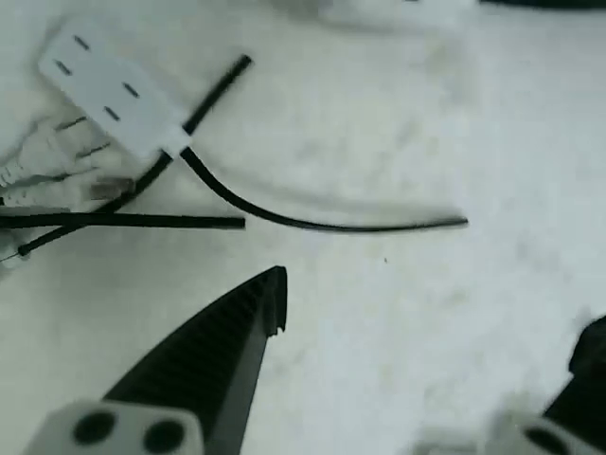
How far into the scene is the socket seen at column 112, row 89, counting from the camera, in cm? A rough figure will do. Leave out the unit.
18
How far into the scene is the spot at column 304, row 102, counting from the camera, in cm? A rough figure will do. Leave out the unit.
18
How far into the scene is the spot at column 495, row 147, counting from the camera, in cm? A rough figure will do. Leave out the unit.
18
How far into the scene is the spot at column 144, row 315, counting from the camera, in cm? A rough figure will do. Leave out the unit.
21
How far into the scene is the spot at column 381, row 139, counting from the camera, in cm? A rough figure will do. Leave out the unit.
18
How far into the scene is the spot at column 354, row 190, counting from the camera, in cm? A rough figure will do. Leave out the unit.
19
